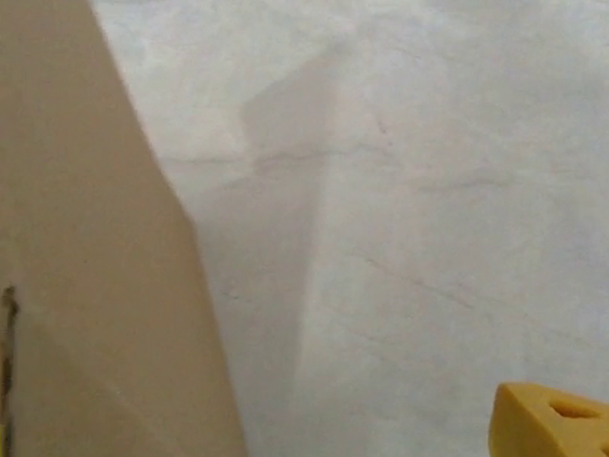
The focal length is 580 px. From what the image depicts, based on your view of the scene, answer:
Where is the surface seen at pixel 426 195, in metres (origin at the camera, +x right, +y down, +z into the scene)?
(0.058, -0.016, 0.275)

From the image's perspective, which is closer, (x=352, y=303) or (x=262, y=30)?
(x=352, y=303)

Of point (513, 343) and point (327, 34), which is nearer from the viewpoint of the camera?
point (513, 343)

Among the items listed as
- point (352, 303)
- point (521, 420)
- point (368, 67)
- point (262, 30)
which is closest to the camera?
point (521, 420)

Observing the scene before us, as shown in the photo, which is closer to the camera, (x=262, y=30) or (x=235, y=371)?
(x=235, y=371)

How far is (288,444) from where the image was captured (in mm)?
232

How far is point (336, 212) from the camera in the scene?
280 mm

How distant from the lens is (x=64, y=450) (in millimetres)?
73

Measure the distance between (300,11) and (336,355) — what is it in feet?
0.713

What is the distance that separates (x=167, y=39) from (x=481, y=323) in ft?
0.844

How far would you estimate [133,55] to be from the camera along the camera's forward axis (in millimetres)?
361

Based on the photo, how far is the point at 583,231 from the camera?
0.252 metres

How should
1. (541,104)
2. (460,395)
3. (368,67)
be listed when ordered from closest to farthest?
(460,395) → (541,104) → (368,67)

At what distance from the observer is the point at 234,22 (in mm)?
360

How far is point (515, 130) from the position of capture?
0.283m

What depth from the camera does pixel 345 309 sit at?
255 mm

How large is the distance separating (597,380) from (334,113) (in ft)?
0.579

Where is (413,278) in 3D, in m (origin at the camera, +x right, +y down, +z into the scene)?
(0.048, 0.022, 0.256)

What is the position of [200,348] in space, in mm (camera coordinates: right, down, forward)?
(-37, 43, 211)

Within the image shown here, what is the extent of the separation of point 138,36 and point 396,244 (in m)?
0.226

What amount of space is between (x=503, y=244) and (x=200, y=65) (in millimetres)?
205

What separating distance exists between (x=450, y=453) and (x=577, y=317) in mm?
75

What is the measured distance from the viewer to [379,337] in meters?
0.246
